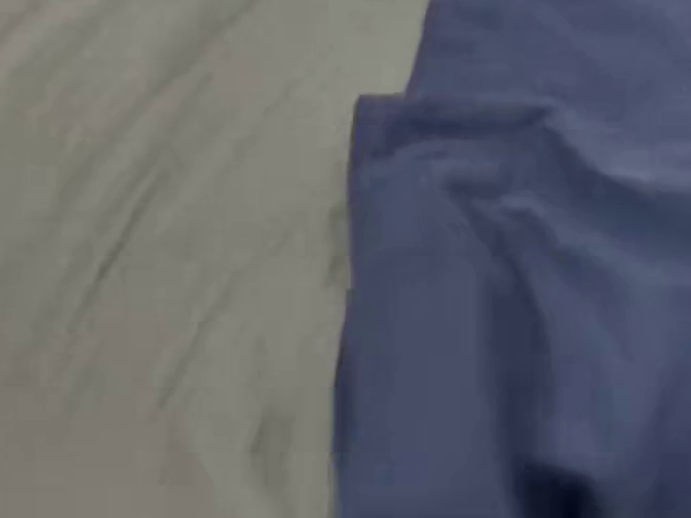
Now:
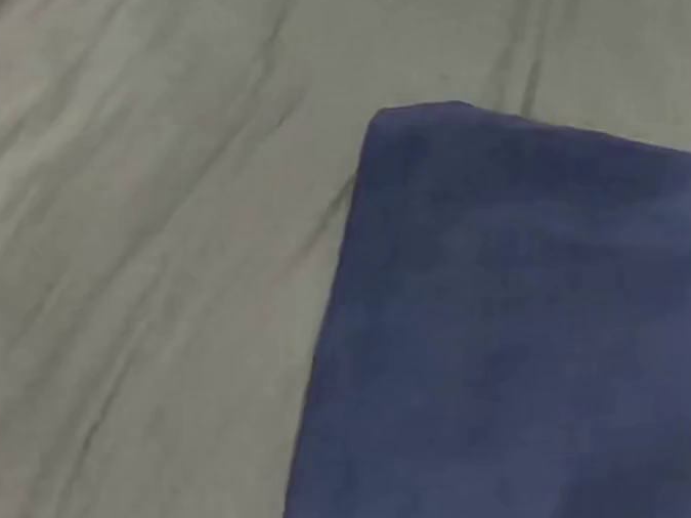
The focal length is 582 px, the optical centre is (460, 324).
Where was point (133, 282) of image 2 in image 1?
[169, 105]
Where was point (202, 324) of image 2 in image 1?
[249, 137]
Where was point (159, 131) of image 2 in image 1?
out of view
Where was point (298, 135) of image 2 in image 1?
out of view
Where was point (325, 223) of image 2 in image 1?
[391, 38]
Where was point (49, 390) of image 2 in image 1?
[63, 224]
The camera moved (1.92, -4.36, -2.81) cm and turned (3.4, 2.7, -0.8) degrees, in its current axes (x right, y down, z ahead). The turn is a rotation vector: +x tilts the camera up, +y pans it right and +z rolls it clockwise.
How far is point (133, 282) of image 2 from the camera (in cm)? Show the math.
In image 1: (169, 105)
Lens distortion: too large to triangulate
Depth by eye ≈ 18.3 cm
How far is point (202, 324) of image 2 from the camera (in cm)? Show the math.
In image 1: (249, 137)
Lens distortion: too large to triangulate
Depth by eye ≈ 17.7 cm
